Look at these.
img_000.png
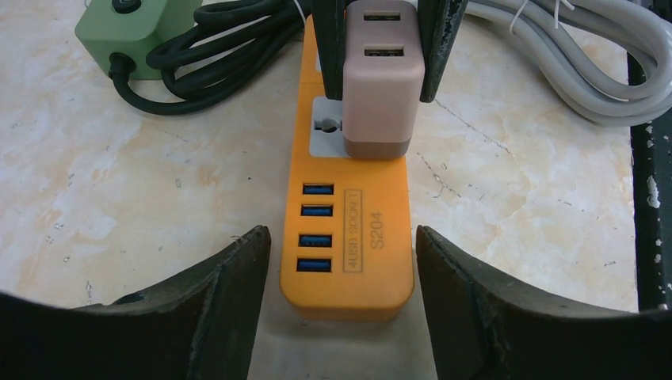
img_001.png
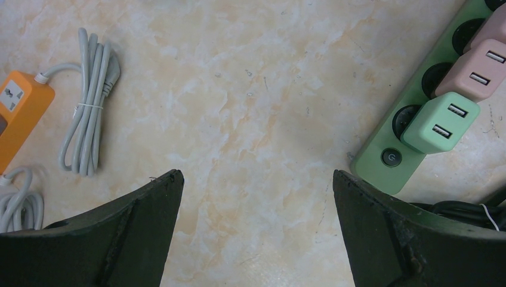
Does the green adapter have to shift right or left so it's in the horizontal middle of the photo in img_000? Right
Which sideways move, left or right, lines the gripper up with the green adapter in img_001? Right
